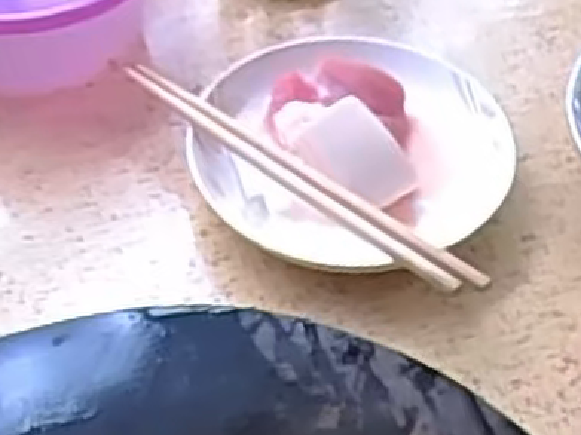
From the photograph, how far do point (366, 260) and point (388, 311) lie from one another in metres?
0.034

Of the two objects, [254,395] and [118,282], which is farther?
[118,282]

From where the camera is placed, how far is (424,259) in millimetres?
538

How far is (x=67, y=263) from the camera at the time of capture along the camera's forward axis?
1.886ft

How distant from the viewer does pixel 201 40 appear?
0.713 meters

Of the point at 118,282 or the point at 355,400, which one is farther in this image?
the point at 118,282

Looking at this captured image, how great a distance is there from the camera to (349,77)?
0.630 m

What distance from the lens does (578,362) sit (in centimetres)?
54.5

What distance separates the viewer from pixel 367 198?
580mm

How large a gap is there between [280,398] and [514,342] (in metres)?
0.141

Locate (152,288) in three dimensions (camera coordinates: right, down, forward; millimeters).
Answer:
(-71, 37, 574)

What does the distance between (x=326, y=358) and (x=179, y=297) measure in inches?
4.43

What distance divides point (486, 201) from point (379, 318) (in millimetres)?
98

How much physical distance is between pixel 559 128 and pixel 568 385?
0.182 meters

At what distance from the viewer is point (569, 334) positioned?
21.91 inches

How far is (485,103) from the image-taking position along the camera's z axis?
632mm

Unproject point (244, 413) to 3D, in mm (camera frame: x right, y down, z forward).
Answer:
(-19, 83, 468)

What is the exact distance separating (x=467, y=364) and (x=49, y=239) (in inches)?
8.89

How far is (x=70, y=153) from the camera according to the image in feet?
2.080

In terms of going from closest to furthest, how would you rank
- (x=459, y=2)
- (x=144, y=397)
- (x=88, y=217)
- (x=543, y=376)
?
(x=144, y=397) < (x=543, y=376) < (x=88, y=217) < (x=459, y=2)

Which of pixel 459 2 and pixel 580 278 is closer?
pixel 580 278

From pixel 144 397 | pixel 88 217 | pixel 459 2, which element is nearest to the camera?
pixel 144 397

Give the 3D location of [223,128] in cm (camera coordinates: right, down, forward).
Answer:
(-3.5, -4.7, 59.4)
